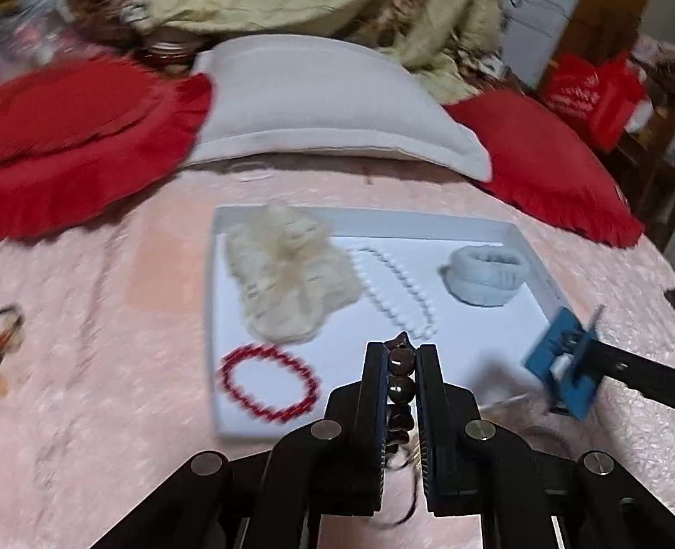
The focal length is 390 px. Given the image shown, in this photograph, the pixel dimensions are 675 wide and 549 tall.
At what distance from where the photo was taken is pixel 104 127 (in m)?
0.314

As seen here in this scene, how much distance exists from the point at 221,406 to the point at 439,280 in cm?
23.7

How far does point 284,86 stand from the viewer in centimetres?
41.7

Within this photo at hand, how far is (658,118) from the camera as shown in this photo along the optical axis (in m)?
0.856

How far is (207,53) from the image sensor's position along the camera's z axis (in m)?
0.551

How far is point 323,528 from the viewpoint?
0.669 feet

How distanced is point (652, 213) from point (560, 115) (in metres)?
0.572

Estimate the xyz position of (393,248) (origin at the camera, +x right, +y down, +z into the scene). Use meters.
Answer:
(0.057, -0.026, 0.393)

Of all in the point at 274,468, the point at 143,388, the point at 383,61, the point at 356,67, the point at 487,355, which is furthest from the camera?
the point at 383,61

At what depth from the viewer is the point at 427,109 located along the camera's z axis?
0.462m

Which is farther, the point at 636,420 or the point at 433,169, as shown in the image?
the point at 433,169

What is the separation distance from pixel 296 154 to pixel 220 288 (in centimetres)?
23.7

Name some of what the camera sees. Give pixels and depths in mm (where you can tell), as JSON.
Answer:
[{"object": "pearl strand", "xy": [399, 287]}, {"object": "red bracelet", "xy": [267, 381]}, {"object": "cream scrunchie", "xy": [289, 277], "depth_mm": 295}]

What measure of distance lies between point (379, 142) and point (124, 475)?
0.413 meters

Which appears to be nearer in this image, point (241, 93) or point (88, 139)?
point (88, 139)

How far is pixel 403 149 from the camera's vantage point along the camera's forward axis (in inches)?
17.37

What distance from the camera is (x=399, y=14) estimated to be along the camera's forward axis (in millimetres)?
795

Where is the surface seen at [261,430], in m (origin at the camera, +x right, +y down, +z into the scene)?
(-0.054, 0.103, 0.240)
